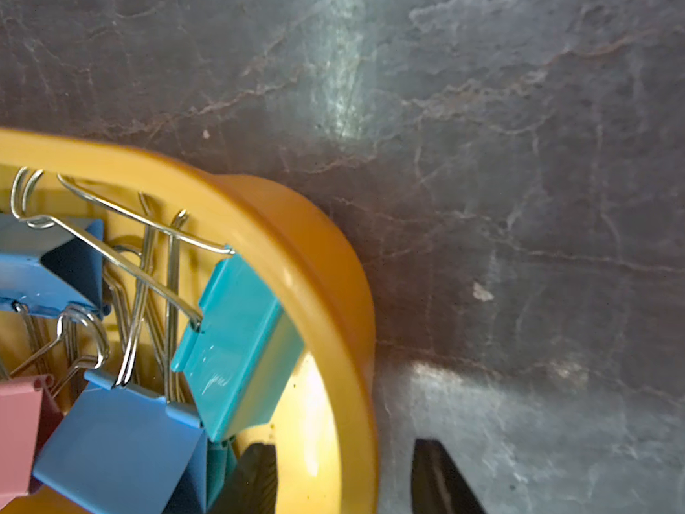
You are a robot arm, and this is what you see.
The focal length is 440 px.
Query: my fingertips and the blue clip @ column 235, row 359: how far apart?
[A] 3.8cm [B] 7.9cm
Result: A
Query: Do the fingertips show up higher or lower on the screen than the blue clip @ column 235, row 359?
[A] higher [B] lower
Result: B
